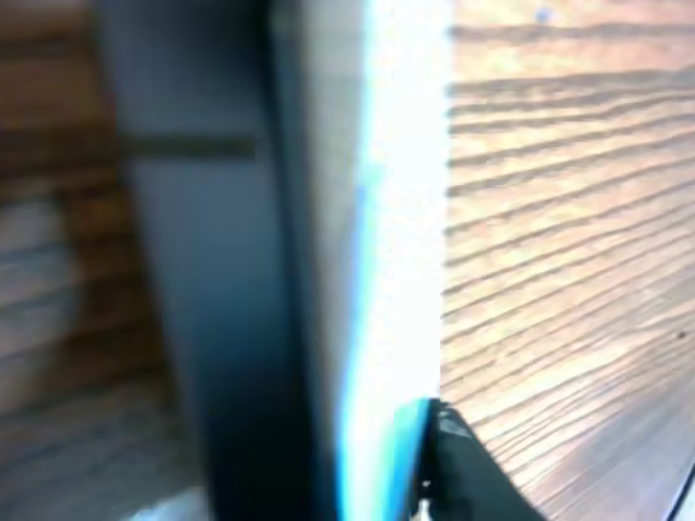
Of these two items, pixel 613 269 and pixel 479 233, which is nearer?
pixel 479 233

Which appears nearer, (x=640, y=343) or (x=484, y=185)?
(x=484, y=185)

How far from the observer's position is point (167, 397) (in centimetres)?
8.0

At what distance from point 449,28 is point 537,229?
2.46 inches

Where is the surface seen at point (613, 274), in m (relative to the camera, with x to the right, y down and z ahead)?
(0.095, 0.005, 0.160)

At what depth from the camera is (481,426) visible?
0.459ft

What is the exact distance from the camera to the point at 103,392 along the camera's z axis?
7.5 cm

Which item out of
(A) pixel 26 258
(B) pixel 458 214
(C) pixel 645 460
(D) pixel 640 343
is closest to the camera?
(A) pixel 26 258

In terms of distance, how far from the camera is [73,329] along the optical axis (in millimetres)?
70

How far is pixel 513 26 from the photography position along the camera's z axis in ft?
0.319

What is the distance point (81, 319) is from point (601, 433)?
0.706 ft

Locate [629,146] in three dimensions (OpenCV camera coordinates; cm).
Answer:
(8.8, -3.6, 13.9)

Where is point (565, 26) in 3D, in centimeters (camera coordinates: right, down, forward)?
(5.2, -5.6, 10.6)

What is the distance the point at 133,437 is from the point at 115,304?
0.024 metres

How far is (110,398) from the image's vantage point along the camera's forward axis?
0.249ft

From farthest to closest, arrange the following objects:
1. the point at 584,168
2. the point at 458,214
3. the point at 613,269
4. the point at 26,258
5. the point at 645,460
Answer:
the point at 645,460 → the point at 613,269 → the point at 584,168 → the point at 458,214 → the point at 26,258

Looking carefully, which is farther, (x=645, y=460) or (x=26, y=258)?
(x=645, y=460)

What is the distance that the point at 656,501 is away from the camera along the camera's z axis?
0.311m

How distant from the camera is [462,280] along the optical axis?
0.114 m

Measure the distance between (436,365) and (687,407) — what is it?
265 millimetres

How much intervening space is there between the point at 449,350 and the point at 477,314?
1.2cm

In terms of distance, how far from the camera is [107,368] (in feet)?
0.243

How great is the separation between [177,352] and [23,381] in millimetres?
20
